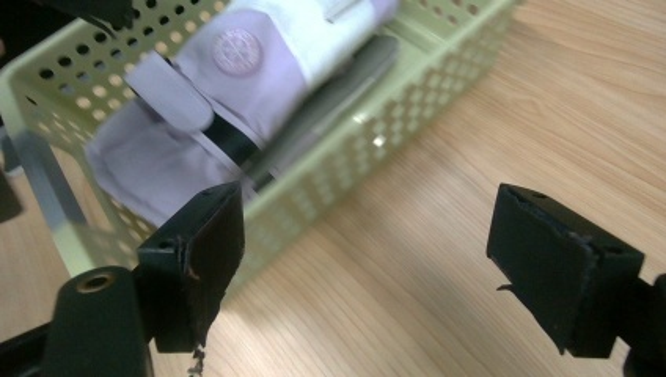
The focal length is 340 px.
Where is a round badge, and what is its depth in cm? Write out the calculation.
Position in the image: (236, 49)
Endpoints: (214, 51), (259, 51)
Apparent size = 259 - 214 = 45 px
Real size ≈ 2.8 cm
Distance from the camera = focal length * real size / apparent size = 340 * 2.8 / 45 = 21.2 cm
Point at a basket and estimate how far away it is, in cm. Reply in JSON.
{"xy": [63, 90], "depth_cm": 25.0}
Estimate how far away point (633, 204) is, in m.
0.205
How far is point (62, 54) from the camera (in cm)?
23.3
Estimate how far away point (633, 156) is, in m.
0.217
